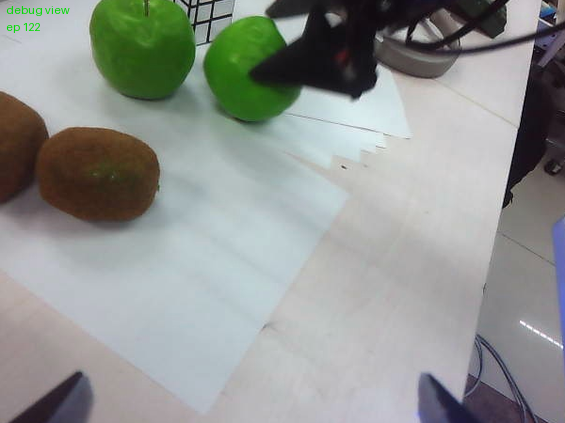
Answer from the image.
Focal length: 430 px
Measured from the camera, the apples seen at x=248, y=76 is 0.326 m away.
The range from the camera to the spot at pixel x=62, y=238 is 0.272 m.
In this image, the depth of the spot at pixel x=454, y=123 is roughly 0.483 m.
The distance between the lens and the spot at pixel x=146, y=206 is 0.284 m.
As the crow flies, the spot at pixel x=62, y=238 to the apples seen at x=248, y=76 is 0.172 m.
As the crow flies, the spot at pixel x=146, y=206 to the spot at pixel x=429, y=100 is 0.360 m.
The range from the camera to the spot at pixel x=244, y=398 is 0.246 m.
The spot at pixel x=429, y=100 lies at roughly 0.497 m from the camera.
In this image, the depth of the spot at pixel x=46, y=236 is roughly 0.270 m.
